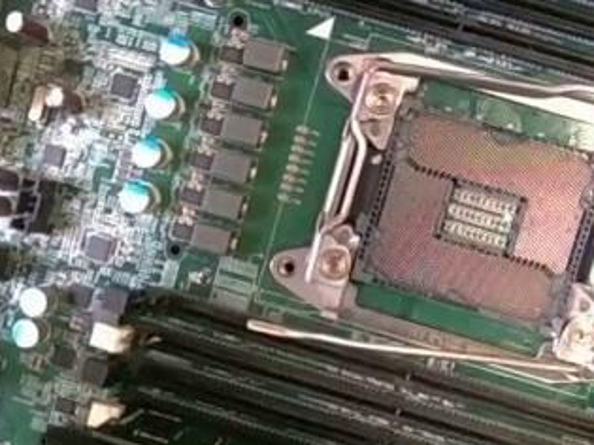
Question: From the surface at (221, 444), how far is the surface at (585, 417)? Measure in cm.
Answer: 9.8

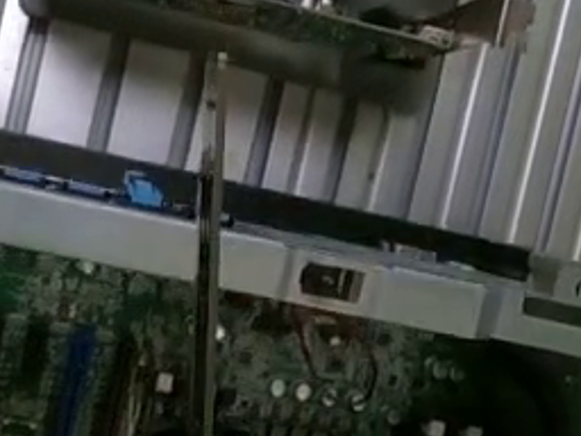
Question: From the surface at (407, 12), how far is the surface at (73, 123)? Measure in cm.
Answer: 17.1

